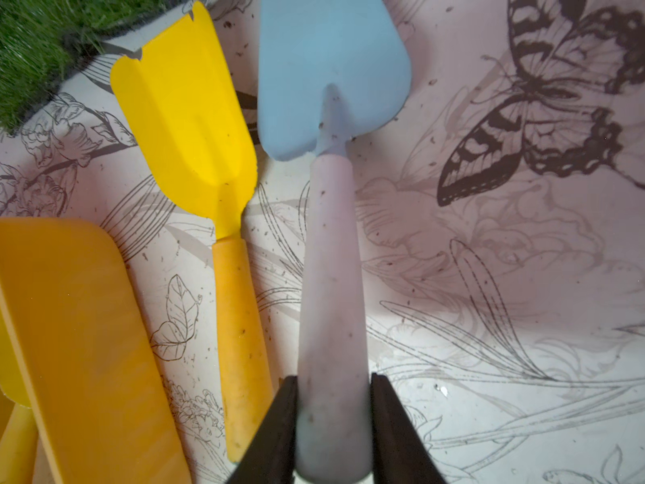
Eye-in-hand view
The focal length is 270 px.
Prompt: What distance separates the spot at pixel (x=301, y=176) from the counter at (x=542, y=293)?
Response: Around 4.5 in.

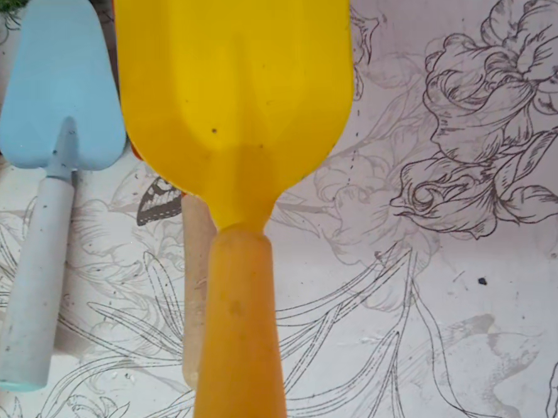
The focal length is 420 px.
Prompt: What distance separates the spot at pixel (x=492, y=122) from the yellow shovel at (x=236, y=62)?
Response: Around 6.1 in.

